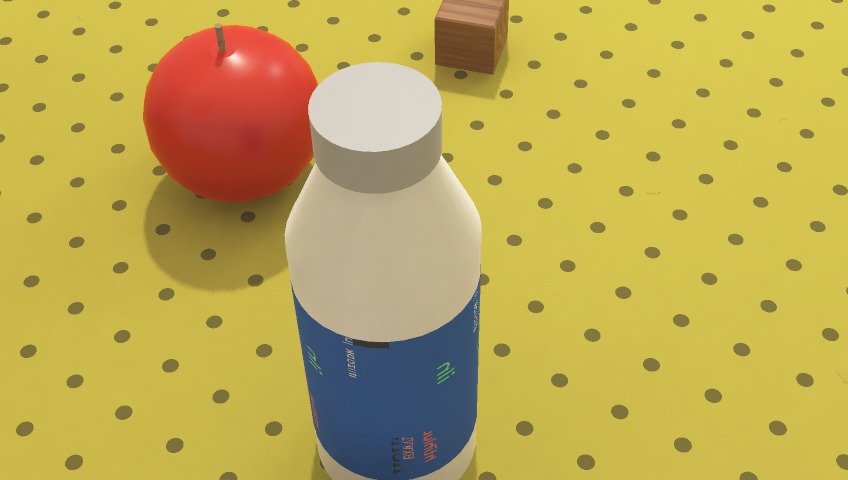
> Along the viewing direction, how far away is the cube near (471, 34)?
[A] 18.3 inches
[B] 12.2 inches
[A]
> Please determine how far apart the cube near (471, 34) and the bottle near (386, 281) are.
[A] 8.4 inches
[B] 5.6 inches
[A]
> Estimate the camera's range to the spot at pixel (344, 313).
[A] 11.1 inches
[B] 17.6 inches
[A]
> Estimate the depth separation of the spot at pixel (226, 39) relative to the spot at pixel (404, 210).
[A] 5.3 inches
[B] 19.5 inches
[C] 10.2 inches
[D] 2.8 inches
[A]
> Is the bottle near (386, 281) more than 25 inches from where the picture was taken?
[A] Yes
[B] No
[B]
